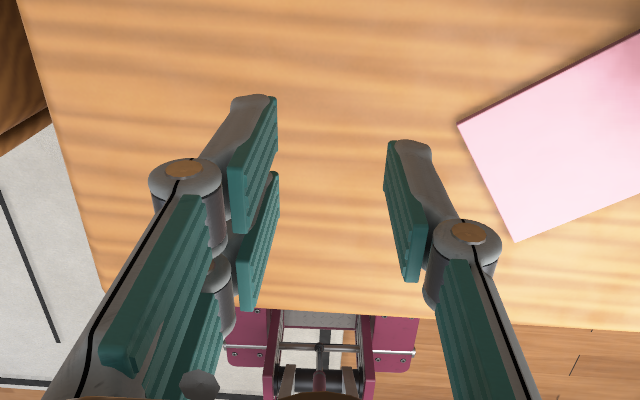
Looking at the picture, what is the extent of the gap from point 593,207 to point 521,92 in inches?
3.06

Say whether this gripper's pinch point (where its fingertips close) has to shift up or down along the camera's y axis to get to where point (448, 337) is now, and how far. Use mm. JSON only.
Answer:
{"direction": "down", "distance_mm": 31}

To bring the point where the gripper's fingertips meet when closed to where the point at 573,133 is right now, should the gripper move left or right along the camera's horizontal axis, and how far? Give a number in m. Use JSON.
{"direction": "right", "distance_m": 0.116}

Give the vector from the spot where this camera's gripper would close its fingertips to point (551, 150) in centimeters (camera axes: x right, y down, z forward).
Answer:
(10.8, -2.1, 8.2)

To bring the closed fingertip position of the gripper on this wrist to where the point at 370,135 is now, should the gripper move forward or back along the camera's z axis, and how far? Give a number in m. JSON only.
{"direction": "forward", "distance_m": 0.087}

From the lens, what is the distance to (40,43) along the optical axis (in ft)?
0.673

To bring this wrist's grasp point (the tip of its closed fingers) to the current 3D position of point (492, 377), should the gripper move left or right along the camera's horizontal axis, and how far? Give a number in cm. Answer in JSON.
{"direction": "right", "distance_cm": 2.3}

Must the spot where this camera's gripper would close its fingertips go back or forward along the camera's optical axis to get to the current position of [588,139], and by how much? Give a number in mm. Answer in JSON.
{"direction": "forward", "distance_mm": 78}

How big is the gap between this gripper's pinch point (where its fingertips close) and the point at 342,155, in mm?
96

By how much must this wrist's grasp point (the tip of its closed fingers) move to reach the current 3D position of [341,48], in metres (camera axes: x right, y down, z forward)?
(0.006, -0.065, 0.066)

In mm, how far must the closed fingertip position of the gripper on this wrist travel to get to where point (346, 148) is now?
95

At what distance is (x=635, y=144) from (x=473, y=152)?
7.5 centimetres

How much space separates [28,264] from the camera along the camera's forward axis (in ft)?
5.464

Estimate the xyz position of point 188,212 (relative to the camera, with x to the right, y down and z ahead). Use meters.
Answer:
(-0.024, 0.002, 0.081)

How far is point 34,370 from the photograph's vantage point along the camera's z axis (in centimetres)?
200.7

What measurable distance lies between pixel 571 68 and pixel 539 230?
8.6 cm

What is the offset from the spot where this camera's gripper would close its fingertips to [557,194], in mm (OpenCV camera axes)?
(118, 0, 94)

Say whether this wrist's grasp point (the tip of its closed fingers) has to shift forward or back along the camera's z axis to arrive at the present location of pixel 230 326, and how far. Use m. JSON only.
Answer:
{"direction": "back", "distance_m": 0.019}

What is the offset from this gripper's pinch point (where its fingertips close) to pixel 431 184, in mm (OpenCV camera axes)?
(26, -1, -14)

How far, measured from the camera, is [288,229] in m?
0.252
